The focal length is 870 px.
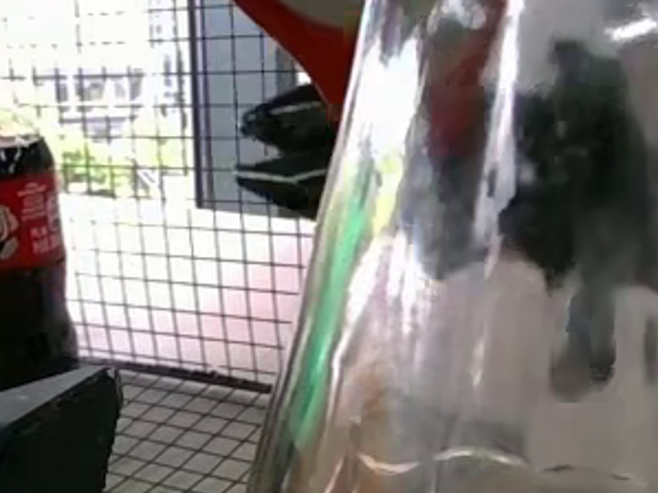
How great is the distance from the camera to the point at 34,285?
0.333 metres

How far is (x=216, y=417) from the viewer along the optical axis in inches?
14.17

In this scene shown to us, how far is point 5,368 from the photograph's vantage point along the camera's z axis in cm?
33.5

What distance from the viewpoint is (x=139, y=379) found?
0.400 m

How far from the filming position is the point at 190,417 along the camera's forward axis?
35.9 centimetres
